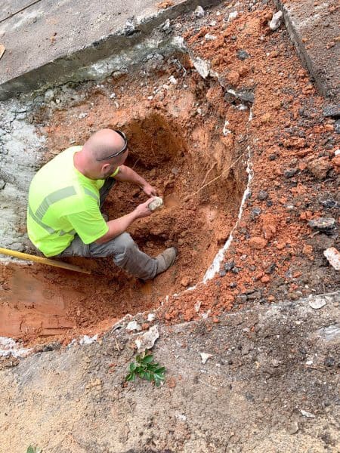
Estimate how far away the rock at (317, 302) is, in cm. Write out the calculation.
Edges: (308, 302), (326, 302)
True size ≈ 10.1 cm
Size in the image = 326 - 308 = 18 px
Focal length ≈ 360 px
Depth = focal length × true size / size in the image = 360 × 10.1 / 18 = 202.0 cm
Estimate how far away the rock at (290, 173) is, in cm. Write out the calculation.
Edges: (283, 175), (298, 170)
True size ≈ 10.5 cm
Size in the image = √((298 - 283)² + (175 - 170)²) = 16 px
Depth = focal length × true size / size in the image = 360 × 10.5 / 16 = 236.2 cm
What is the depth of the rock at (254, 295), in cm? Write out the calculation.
Edges: (245, 295), (262, 295)
True size ≈ 9.7 cm
Size in the image = 262 - 245 = 17 px
Depth = focal length × true size / size in the image = 360 × 9.7 / 17 = 205.4 cm
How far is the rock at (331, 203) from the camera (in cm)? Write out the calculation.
Edges: (320, 204), (339, 204)
True size ≈ 11.2 cm
Size in the image = 339 - 320 = 19 px
Depth = focal length × true size / size in the image = 360 × 11.2 / 19 = 212.2 cm
